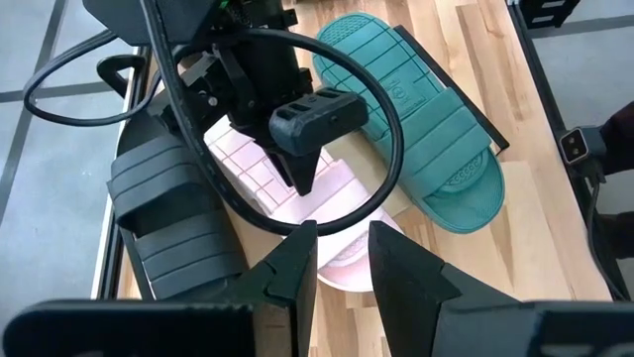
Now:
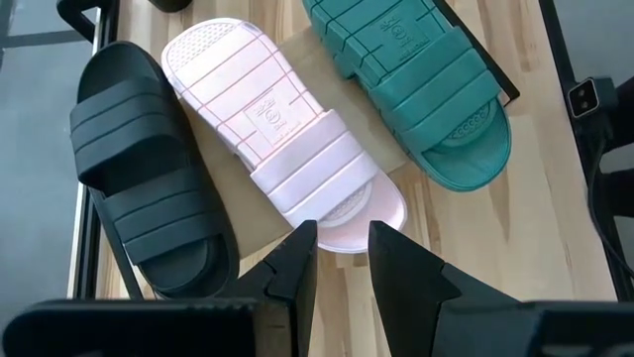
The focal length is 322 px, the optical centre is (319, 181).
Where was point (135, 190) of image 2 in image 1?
[163, 232]
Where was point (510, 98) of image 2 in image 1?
[501, 148]
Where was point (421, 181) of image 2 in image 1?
[426, 224]
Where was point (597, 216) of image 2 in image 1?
[599, 256]
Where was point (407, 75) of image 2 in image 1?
[407, 130]
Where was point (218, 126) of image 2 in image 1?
[239, 175]
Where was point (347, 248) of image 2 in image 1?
[355, 287]
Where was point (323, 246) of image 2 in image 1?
[332, 284]
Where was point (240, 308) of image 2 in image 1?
on the gripper
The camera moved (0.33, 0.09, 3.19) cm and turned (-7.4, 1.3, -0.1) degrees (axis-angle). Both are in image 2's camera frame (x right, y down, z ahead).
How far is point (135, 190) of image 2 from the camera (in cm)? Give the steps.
In image 1: (163, 232)
Lens distortion: small
Without the rotation = (163, 232) rotated by (7.4, -1.3, 0.1) degrees = (156, 190)
Parallax in x = 156 - 135 = 21 px
Pixels from centre = 156 - 319 = -163 px
Depth = (focal length · move right - pixels from centre · move ahead) / parallax = (322 · 0.33 - (-163) · 3.19) / 21 = (106.26 - (-519.97)) / 21 = 626.23 / 21 = 29.8 cm
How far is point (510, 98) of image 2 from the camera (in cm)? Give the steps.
In image 1: (501, 148)
Lens distortion: small
Without the rotation = (501, 148) rotated by (7.4, -1.3, 0.1) degrees = (495, 106)
Parallax in x = 495 - 510 = -15 px
Pixels from centre = 495 - 319 = 176 px
Depth = (focal length · move right - pixels from centre · move ahead) / parallax = (322 · 0.33 - 176 · 3.19) / (-15) = (106.26 - 561.44) / (-15) = -455.18 / (-15) = 30.3 cm
